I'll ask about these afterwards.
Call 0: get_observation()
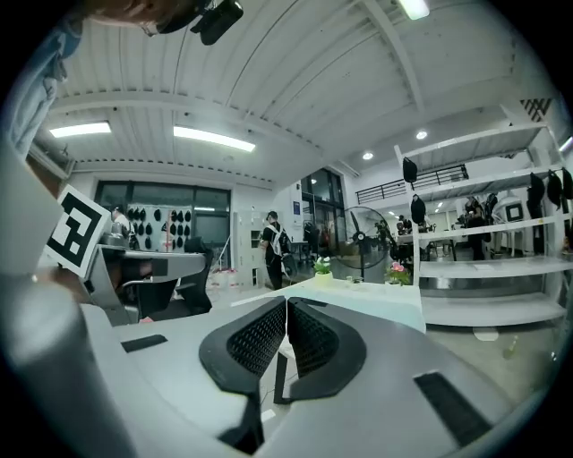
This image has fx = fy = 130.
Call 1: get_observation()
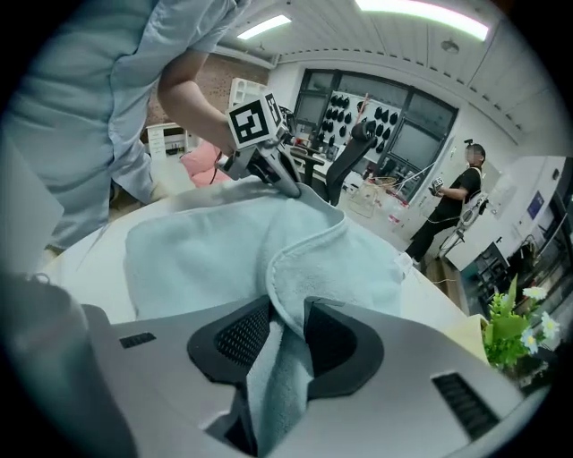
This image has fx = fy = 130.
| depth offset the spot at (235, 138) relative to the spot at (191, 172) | -2 ft |
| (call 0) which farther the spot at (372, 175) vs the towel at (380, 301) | the spot at (372, 175) |
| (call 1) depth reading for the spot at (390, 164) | 7 ft |
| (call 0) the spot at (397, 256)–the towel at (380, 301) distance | 8 ft |
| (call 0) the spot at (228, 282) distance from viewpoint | 9 ft |
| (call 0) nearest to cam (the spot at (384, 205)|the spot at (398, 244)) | the spot at (398, 244) |
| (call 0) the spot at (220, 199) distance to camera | 11 ft |
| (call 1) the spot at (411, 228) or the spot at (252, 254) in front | the spot at (252, 254) |
